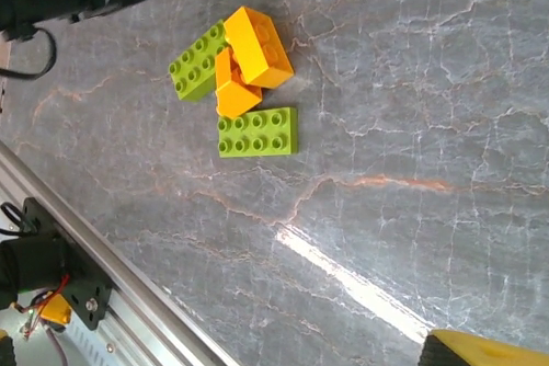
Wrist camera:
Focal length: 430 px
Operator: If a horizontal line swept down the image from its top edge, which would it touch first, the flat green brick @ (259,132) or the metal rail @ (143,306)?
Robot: the flat green brick
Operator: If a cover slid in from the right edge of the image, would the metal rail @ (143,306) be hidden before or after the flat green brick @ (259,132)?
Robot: after
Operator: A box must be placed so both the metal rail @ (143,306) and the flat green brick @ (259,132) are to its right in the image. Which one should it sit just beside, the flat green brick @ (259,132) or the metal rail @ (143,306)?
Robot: the metal rail
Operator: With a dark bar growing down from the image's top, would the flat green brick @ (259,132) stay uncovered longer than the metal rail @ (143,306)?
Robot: no
